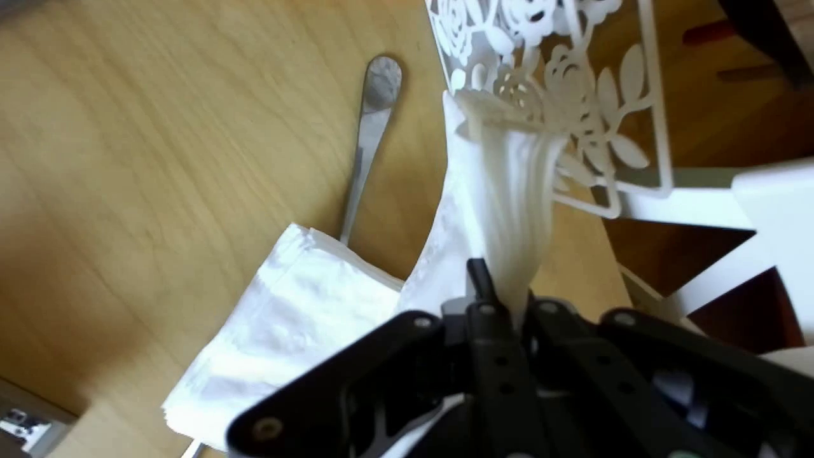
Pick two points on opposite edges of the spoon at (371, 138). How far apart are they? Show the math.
Physical size ≈ 12.4 cm
Edge pixels: (351, 239), (388, 56)
Apparent size = √((388 - 351)² + (239 - 56)²) = 187 px
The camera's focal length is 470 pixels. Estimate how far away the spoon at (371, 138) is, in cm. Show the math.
Distance from the camera = focal length · physical size / apparent size = 470 · 12.4 / 187 = 31.2 cm
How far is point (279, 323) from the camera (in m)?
0.30
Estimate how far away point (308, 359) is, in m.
0.31
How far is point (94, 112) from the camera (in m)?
0.27
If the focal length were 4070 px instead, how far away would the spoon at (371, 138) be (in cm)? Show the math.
Distance from the camera = focal length · physical size / apparent size = 4070 · 12.4 / 187 = 269.9 cm
